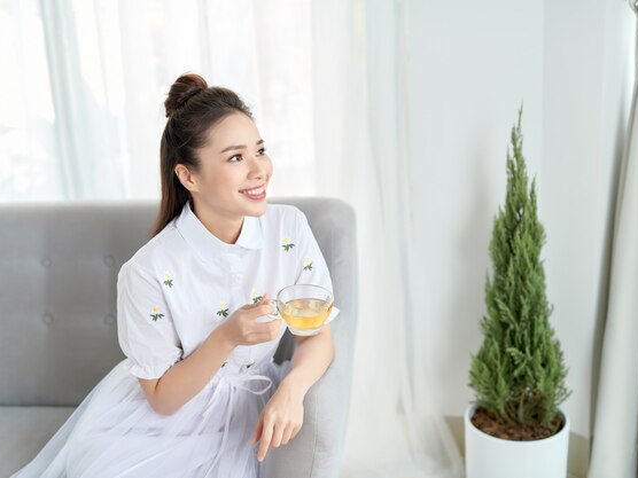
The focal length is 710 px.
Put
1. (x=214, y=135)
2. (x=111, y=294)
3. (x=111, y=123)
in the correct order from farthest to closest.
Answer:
(x=111, y=123), (x=111, y=294), (x=214, y=135)

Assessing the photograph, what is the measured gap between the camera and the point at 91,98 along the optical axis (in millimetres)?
2469

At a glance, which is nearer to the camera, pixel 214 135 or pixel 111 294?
pixel 214 135

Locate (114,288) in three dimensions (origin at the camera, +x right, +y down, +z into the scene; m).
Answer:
(-0.60, 0.14, 2.10)

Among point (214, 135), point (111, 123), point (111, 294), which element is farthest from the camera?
point (111, 123)

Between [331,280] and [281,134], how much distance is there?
2.37 feet

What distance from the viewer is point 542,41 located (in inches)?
88.8

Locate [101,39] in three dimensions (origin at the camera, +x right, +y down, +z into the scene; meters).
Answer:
(-0.73, -0.67, 2.40)

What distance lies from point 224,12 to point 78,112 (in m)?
0.63

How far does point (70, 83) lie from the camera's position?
2457 mm

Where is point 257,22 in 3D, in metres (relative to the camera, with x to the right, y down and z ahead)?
(-0.20, -0.70, 2.32)

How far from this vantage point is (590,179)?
2.16m

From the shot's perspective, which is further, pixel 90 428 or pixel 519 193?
pixel 519 193

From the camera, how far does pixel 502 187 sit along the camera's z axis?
236 cm

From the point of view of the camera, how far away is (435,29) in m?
2.29

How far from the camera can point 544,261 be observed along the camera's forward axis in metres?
2.29

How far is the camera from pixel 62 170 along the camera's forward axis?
100 inches

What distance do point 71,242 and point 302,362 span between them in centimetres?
89

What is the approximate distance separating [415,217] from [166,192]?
99cm

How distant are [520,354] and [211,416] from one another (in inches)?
37.4

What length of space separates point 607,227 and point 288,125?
3.52 feet

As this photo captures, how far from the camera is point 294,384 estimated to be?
153 centimetres

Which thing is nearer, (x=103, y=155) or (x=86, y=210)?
(x=86, y=210)
